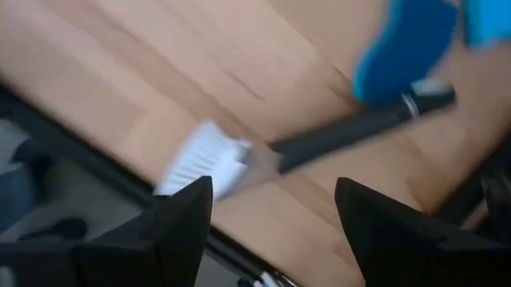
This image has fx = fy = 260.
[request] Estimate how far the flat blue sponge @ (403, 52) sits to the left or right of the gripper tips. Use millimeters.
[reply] 126 mm right.
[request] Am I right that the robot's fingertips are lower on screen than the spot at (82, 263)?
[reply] No.
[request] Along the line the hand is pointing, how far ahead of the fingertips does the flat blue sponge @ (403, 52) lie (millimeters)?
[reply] 157 mm.
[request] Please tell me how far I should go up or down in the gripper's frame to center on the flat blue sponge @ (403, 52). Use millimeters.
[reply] 51 mm up.
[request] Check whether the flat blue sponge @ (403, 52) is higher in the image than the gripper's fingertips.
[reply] Yes.
